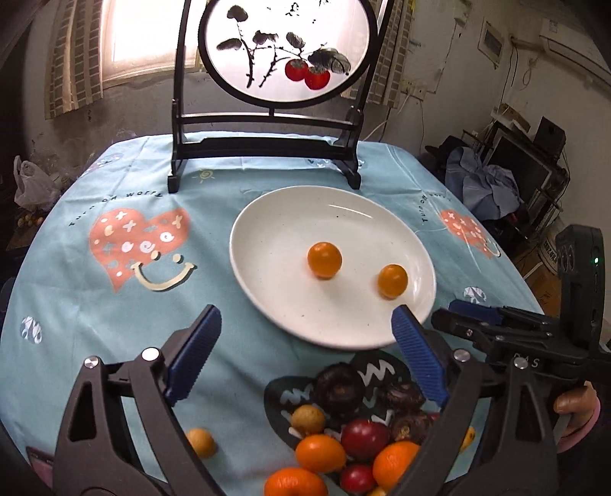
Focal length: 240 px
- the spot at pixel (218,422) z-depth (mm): 142
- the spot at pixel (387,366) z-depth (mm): 201
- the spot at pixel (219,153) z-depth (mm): 396
